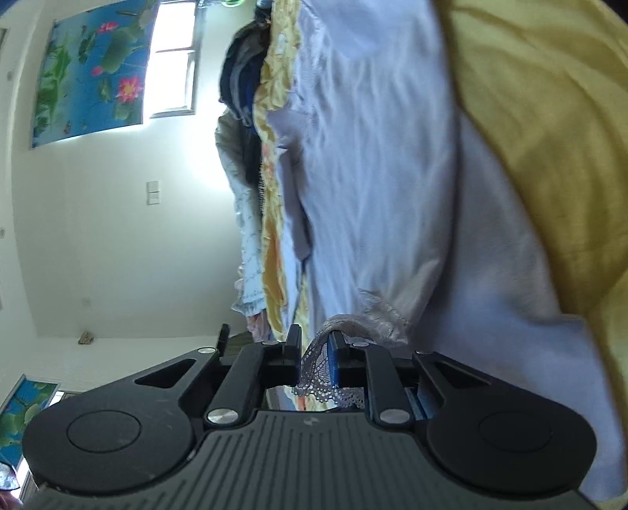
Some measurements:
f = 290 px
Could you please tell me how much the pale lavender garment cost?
I'm sorry, but the photo can't show what the garment cost.

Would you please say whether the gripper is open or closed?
Nearly closed, with a small gap

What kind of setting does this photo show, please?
An indoor room with white walls

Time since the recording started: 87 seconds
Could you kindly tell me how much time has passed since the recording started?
87 seconds

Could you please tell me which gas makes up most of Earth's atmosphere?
Nitrogen

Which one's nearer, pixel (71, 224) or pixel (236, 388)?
pixel (236, 388)

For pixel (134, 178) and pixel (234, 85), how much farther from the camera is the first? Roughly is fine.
about 115 cm

